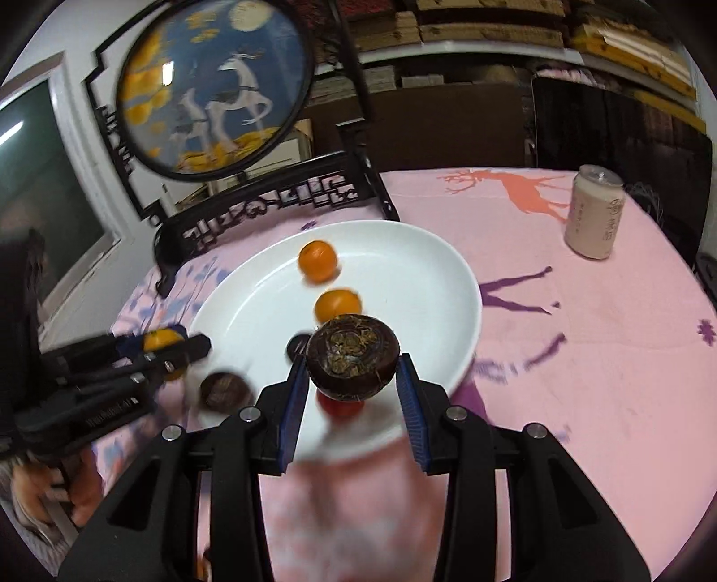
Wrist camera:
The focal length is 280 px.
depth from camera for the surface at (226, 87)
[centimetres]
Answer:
about 26.2 centimetres
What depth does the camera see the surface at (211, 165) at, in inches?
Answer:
about 12.9 inches
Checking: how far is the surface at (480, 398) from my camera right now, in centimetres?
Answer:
about 16.1 centimetres
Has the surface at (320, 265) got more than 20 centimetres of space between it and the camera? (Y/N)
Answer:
Y
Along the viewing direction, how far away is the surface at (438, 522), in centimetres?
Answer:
about 11.0 centimetres
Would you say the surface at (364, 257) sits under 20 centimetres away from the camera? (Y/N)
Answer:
N
